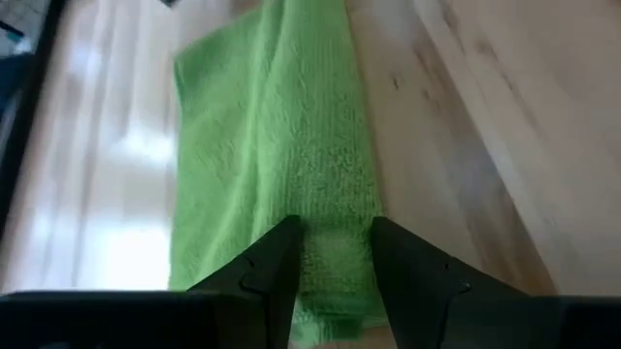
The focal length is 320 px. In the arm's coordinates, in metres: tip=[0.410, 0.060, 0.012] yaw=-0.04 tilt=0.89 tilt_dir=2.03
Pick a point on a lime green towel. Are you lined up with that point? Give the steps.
Lime green towel: pixel (277, 161)
Going straight down, the gripper lands at: (342, 231)
Offset right in the picture: about -0.022 m
Offset up in the picture: about 0.028 m
Picture right, in the arm's axes = (cos(yaw), sin(yaw)) = (cos(-0.04), sin(-0.04)) = (0.999, -0.040)
Picture up, in the arm's axes = (-sin(yaw), cos(yaw)) = (0.040, 0.999)
Move = offset right * picture right + offset up * picture up = -0.022 * (0.999, -0.040) + 0.028 * (0.040, 0.999) = (-0.021, 0.029) m
Goal = tip + move = (0.410, 0.060) + (-0.021, 0.029) = (0.389, 0.089) m
Length of the move = sqrt((-0.021)^2 + 0.029^2) = 0.036 m
Lined up (within 0.02 m)? 0.036 >= 0.02, so no
